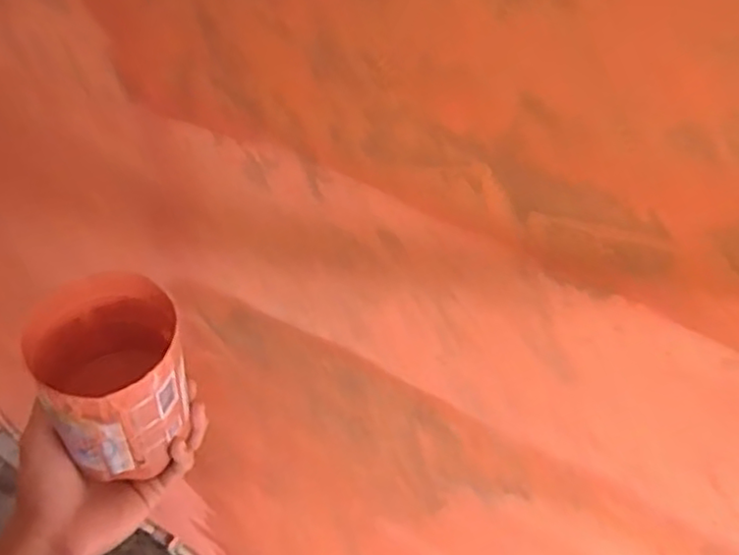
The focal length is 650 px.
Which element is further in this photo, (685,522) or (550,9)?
(685,522)

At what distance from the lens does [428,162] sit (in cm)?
56.9

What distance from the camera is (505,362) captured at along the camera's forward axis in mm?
672

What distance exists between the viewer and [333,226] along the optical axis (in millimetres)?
690

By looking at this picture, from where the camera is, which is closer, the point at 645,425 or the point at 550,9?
the point at 550,9

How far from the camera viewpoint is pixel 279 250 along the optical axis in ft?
2.535

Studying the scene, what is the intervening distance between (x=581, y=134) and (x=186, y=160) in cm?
47.2

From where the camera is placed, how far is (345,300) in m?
0.746

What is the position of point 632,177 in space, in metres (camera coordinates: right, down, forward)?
(0.194, -0.074, 0.481)

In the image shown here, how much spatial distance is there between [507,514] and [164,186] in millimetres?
605

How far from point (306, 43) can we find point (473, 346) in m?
0.339

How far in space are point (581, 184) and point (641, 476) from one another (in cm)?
32.5

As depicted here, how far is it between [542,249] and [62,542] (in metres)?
0.420

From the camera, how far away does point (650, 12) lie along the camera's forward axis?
406 mm

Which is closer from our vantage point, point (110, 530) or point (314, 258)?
point (110, 530)

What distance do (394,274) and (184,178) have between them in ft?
0.988

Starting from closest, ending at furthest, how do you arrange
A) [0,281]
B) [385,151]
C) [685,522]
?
[385,151] → [685,522] → [0,281]

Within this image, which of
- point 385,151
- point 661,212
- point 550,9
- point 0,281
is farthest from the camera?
point 0,281

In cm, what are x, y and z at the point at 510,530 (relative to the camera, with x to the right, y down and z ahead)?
(18.7, 33.5, 86.3)

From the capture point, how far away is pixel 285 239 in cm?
75.3

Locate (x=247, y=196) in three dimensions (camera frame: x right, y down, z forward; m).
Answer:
(-0.139, -0.092, 0.745)

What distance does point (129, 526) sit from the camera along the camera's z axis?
0.456 metres

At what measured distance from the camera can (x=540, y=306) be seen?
0.600 metres
